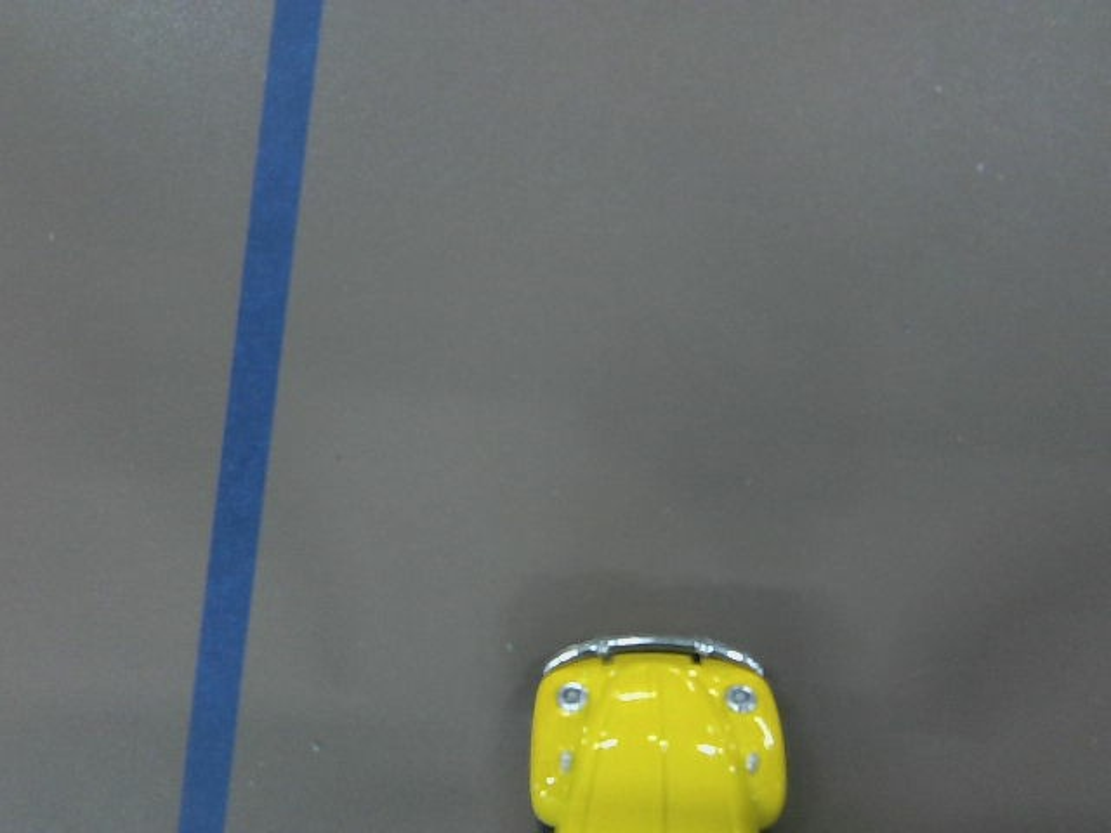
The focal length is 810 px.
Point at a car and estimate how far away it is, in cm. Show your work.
Position in the image: (657, 733)
Edge pixels: (532, 734), (782, 734)
Span in pixels = 782 - 532 = 250 px
Physical span ~ 4.6 cm
Depth = focal length * physical span / span in pixels = 810 * 4.6 / 250 = 14.9 cm
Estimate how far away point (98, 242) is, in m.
0.169
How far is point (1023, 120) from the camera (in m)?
0.161
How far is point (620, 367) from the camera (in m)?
0.166
